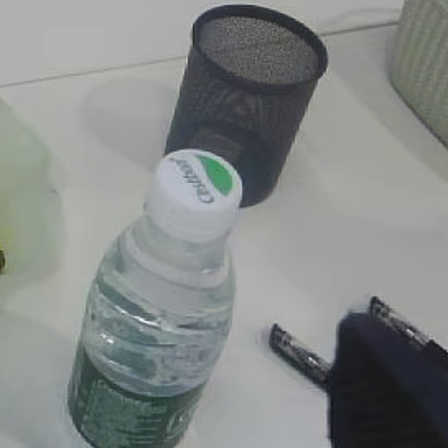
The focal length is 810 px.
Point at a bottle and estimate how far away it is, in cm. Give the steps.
Location: (157, 325)
Endpoints: (87, 300), (226, 335)
Apparent size = √((226 − 87)² + (335 − 300)²) = 143 px
Actual size ≈ 5.6 cm
Distance from the camera = focal length × actual size / apparent size = 810 × 5.6 / 143 = 31.7 cm
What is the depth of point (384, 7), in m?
0.745
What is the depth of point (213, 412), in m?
0.415
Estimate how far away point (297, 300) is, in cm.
47.8
